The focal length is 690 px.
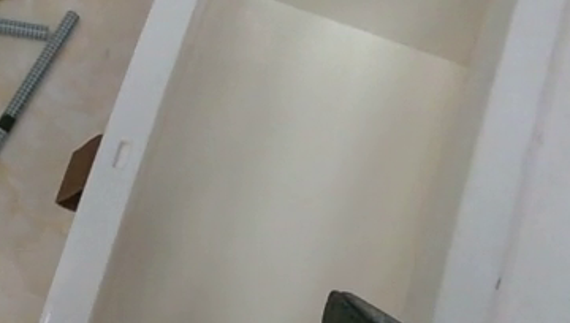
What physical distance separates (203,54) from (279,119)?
4.3 centimetres

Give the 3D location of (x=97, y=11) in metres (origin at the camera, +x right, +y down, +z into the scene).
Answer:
(-0.128, -0.102, 0.460)

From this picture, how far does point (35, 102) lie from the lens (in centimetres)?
42.8

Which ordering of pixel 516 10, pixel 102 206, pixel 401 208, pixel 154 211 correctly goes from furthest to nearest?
pixel 401 208
pixel 154 211
pixel 516 10
pixel 102 206

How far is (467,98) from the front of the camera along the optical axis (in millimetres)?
235

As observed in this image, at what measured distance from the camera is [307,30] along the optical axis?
31.3 cm

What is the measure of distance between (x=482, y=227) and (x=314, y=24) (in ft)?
0.461

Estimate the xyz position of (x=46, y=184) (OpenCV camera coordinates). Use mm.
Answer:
(-150, 14, 414)

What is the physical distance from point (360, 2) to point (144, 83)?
123mm

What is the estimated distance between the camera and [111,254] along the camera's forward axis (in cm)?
19.7

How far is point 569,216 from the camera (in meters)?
0.226

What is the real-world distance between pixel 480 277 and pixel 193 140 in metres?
0.128

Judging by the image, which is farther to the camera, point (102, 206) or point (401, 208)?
point (401, 208)

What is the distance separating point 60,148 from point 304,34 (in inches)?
7.61

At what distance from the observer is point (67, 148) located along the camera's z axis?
42.5 cm

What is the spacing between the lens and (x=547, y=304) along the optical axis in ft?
0.704

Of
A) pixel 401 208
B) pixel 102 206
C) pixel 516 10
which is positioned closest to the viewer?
pixel 102 206

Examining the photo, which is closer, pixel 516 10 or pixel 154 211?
pixel 516 10

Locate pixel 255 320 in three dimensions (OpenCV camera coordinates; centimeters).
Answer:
(-1.2, 6.2, 26.5)

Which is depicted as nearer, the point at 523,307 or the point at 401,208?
the point at 523,307

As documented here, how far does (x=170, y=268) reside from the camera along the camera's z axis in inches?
10.29

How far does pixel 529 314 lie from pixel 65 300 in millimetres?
135

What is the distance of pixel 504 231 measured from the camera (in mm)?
209
